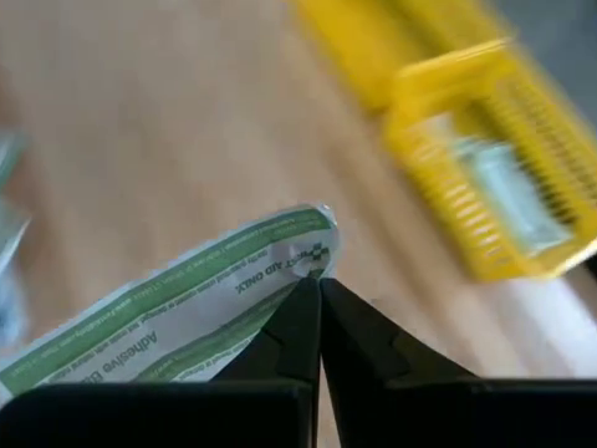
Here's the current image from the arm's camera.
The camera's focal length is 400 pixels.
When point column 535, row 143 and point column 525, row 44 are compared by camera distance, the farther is point column 525, row 44.
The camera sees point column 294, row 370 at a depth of 6.0cm.
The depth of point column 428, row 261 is 27.5cm.
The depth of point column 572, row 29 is 196.2cm.
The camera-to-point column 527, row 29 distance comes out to 187.9cm.
